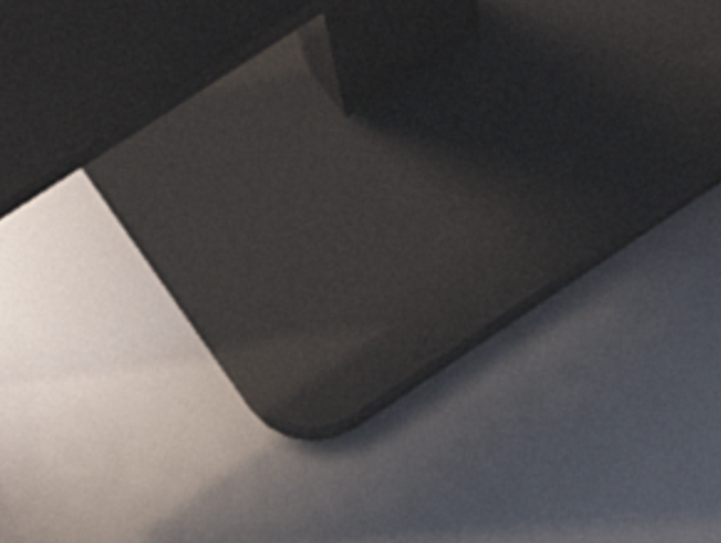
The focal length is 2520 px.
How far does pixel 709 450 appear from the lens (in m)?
0.809

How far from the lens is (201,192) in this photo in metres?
0.847

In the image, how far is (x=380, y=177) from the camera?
843 mm

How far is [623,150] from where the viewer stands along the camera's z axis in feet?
2.752

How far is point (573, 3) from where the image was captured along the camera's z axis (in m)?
0.860

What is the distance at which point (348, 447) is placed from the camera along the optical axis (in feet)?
2.691

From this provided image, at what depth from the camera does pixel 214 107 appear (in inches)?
33.76

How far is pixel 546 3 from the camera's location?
86.1cm

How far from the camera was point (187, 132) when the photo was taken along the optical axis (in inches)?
33.66
